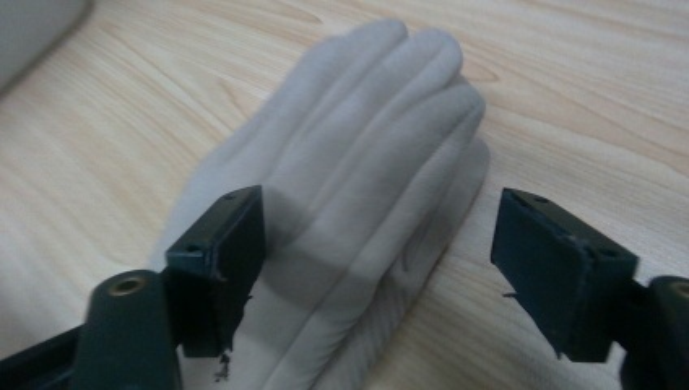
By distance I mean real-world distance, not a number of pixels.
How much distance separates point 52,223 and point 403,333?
0.173 metres

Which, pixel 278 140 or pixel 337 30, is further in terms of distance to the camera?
pixel 337 30

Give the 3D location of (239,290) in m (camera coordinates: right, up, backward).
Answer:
(-0.023, -0.021, -0.079)

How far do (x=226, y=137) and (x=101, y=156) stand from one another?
0.232 feet

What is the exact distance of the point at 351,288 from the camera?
95 mm

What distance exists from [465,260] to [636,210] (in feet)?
0.200

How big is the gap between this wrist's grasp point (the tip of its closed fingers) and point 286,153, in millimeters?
39

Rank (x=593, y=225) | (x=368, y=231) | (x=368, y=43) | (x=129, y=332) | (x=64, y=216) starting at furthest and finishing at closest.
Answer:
(x=64, y=216) → (x=368, y=43) → (x=593, y=225) → (x=368, y=231) → (x=129, y=332)

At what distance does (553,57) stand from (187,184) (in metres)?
0.172

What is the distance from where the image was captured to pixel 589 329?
0.069 meters

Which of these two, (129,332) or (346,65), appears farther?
(346,65)

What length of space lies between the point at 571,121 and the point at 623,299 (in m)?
0.096

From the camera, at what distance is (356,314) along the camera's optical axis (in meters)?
0.096

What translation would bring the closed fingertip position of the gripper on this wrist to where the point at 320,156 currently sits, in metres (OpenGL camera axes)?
(-0.016, 0.019, -0.001)

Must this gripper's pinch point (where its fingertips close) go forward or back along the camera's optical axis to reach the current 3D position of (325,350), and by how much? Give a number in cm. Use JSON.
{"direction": "back", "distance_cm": 1.8}

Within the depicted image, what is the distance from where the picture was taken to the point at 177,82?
19.4 cm

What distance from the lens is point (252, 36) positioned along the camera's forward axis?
0.197 metres

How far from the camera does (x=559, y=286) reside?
0.073 m

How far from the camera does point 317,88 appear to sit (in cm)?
14.1

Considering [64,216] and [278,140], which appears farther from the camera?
[64,216]

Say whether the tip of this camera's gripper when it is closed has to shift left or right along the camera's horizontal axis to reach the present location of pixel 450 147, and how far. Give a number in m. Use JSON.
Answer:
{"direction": "right", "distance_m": 0.023}

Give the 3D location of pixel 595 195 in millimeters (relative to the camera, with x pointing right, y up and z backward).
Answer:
(90, 0, -126)

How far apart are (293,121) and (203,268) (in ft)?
0.275

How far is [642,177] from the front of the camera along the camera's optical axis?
125mm

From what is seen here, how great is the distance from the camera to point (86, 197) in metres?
0.173

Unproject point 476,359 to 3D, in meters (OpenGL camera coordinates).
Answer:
(0.043, -0.053, -0.112)

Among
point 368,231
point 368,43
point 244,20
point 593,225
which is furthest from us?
point 244,20
